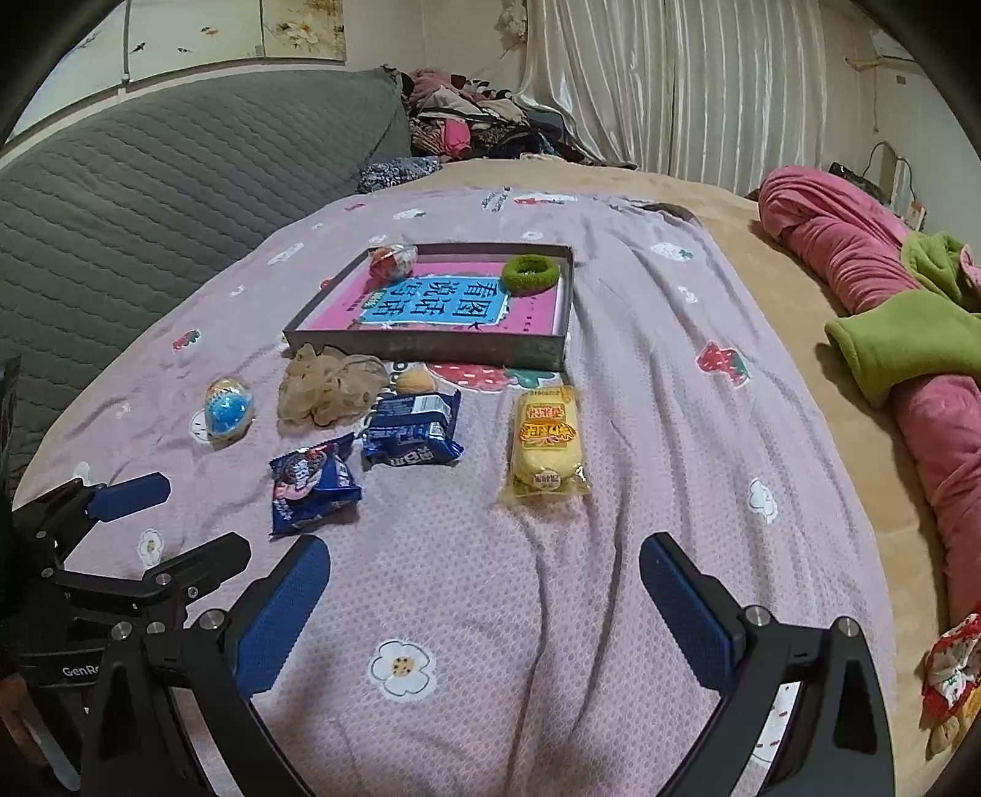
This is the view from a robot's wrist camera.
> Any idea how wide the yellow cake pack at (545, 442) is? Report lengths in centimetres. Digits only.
4.2
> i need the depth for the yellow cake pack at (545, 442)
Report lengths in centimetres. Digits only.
22.6
